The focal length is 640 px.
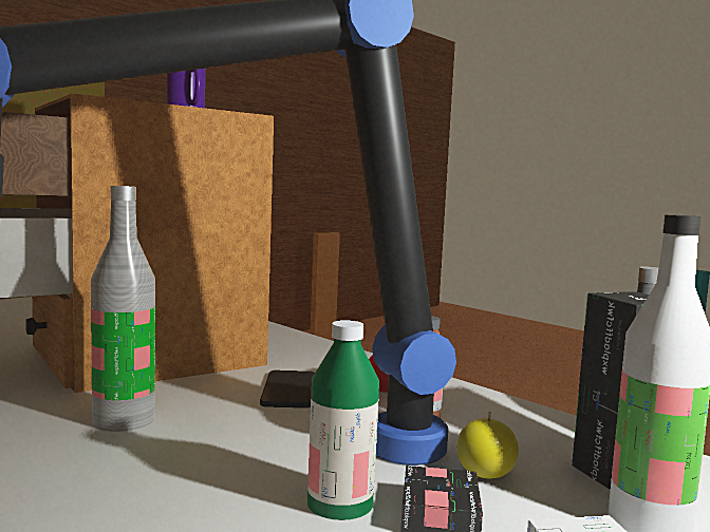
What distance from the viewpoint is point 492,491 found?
67.3cm

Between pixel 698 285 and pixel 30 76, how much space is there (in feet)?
7.968

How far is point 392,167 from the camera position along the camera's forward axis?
68.4 cm

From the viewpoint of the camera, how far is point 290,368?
1084 millimetres

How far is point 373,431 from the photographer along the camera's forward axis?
23.99 inches

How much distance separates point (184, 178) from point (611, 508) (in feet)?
2.373

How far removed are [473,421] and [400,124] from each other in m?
0.338

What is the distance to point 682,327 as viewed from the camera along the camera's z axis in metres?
0.562

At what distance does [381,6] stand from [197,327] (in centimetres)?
59.0

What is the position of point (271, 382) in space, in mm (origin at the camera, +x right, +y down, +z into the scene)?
(-129, 179, 979)

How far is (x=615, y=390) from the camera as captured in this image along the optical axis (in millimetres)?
678

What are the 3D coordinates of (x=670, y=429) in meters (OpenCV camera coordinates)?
(0.282, 0.146, 0.567)

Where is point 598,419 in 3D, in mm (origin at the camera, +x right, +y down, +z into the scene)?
(270, 170, 702)

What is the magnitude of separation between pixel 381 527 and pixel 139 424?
1.194 feet

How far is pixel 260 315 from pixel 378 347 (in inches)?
14.55

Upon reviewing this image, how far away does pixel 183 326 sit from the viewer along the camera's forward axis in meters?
1.003

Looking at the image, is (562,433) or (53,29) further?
(562,433)

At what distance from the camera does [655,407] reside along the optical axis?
570mm

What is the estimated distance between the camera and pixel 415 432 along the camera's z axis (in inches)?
28.94
